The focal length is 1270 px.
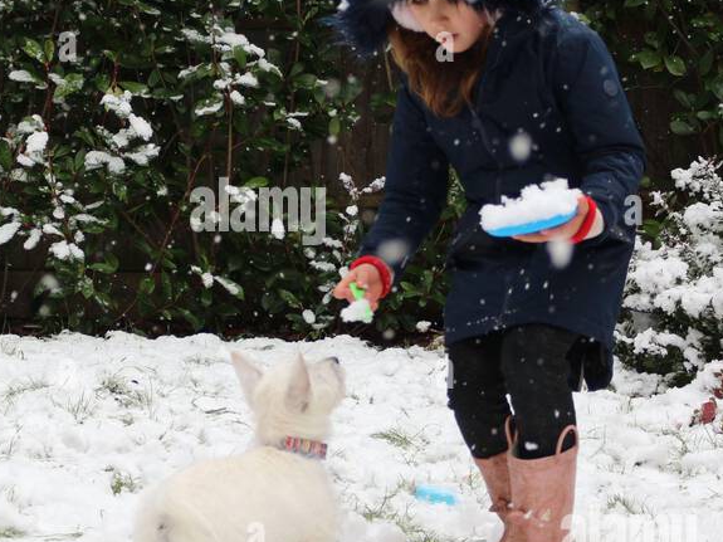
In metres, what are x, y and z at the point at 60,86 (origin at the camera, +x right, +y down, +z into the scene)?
(-1.34, -0.82, 5.56)

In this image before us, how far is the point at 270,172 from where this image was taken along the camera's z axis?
6.02 metres

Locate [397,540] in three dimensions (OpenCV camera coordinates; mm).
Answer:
(92, 698, 3310)

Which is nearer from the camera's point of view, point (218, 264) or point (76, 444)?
point (76, 444)

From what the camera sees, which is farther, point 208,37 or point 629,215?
point 208,37

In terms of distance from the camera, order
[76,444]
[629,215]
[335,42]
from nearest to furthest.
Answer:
1. [629,215]
2. [76,444]
3. [335,42]

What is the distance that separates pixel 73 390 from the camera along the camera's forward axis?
15.3ft

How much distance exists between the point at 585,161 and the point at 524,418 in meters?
0.58

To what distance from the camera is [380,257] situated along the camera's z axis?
314cm

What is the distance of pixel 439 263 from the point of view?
5916 millimetres

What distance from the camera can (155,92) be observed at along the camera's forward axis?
5700 millimetres

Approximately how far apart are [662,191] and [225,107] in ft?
7.00

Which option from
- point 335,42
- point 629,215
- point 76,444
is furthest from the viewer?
point 335,42

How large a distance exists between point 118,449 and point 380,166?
2.56m

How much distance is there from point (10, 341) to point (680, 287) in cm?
283

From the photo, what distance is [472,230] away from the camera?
3022 mm

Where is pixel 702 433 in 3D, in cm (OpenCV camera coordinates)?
(115, 55, 440)

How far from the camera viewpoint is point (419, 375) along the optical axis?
5197mm

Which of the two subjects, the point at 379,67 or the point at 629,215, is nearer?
the point at 629,215

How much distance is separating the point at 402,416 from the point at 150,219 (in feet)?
6.48

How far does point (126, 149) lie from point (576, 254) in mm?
3288

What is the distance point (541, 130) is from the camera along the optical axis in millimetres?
2908

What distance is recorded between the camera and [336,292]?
120 inches
